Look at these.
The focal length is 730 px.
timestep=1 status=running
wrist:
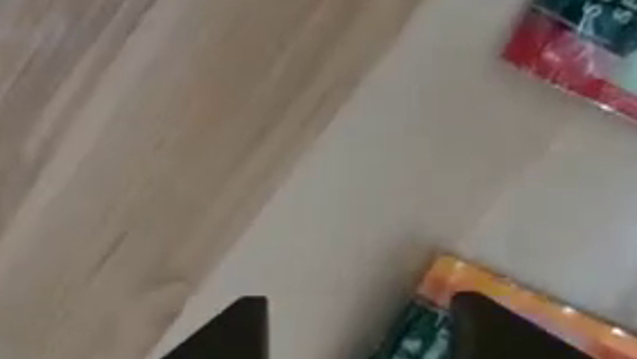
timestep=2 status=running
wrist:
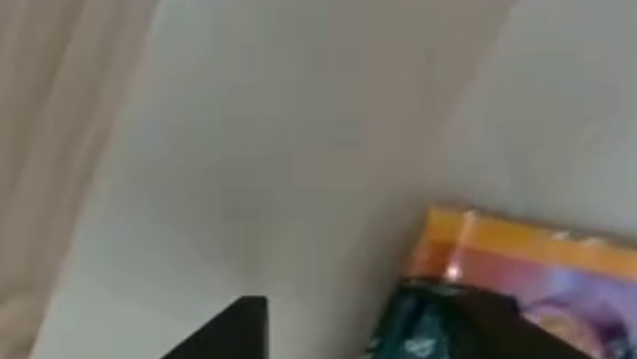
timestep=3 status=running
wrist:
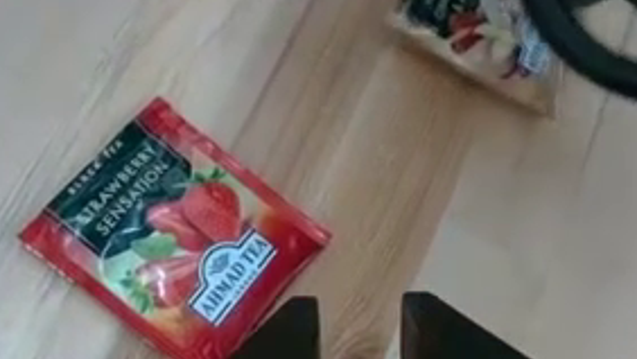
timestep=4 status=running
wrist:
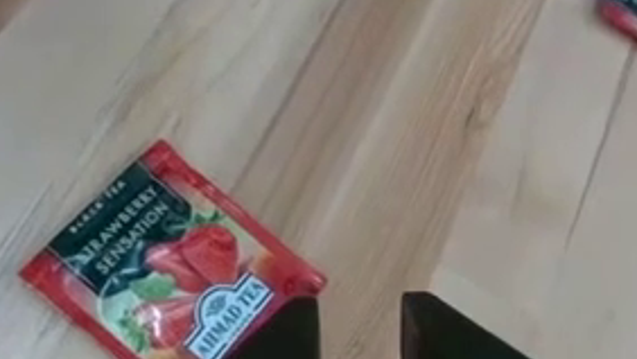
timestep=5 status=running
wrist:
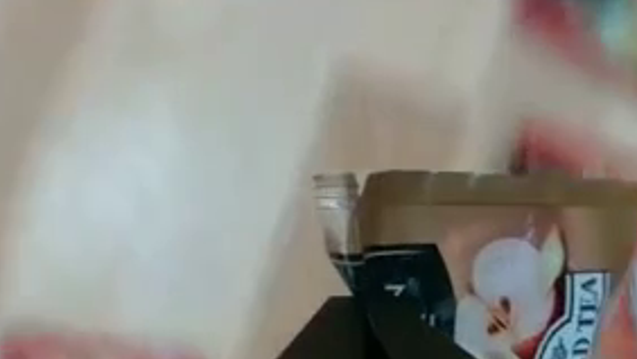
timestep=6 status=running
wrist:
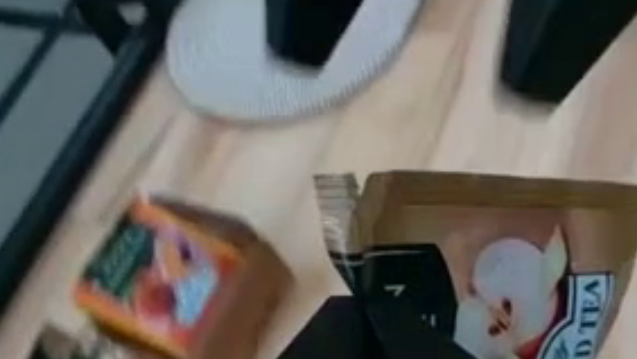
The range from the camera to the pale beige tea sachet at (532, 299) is 126 mm.
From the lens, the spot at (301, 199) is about 452 mm away.
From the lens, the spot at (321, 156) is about 464 mm away.
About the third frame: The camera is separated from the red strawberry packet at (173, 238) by 231 mm.
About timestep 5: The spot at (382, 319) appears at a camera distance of 95 mm.
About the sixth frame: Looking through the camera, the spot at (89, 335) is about 369 mm away.
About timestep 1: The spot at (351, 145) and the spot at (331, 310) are 42 mm apart.
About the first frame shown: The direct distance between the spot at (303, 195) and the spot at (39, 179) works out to 57 mm.
